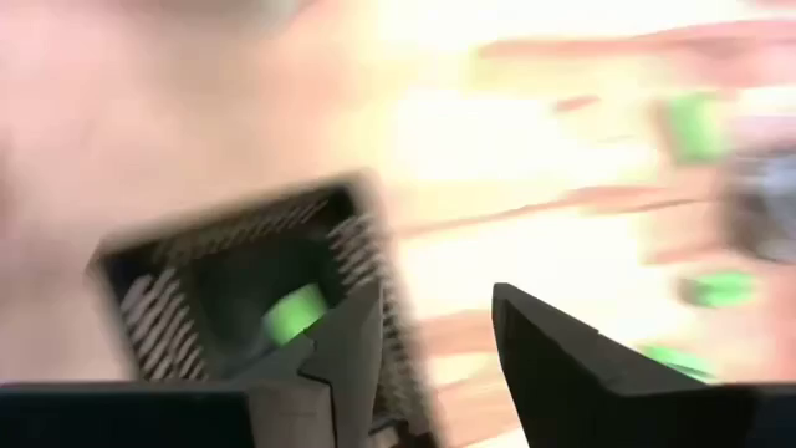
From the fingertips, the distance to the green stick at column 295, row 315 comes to 13.5 cm.
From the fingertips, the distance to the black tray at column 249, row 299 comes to 14.2 cm.
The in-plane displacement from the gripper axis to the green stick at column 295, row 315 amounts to 6.9 cm left and 6.6 cm down.
